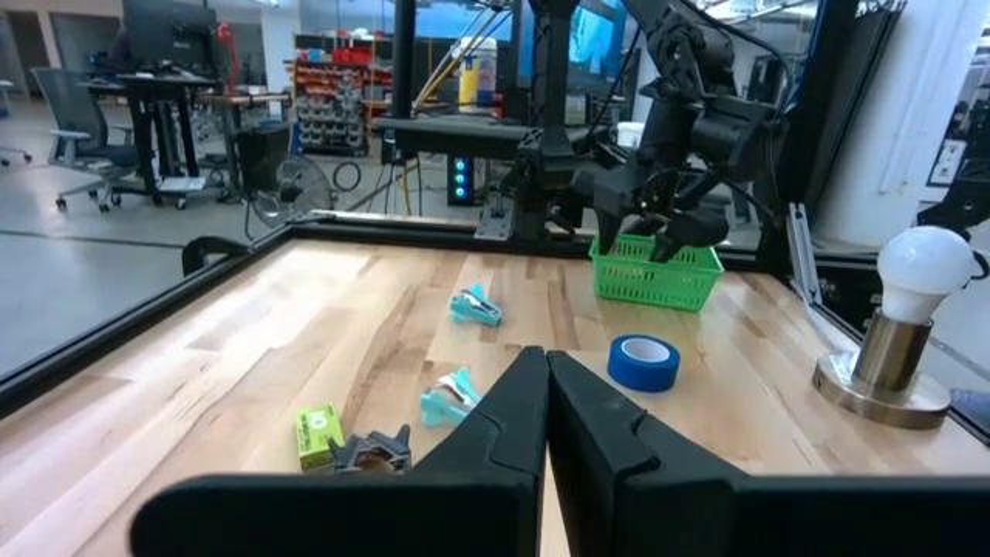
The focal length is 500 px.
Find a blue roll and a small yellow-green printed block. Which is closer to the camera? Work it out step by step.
Blue roll: at (644, 358), depth ~ 44.5 cm
Small yellow-green printed block: at (317, 423), depth ~ 35.0 cm
Comparison: 35.0 < 44.5
Answer: small yellow-green printed block
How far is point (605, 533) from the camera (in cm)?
6.4
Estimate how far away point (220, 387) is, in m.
0.388
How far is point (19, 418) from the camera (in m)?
0.345
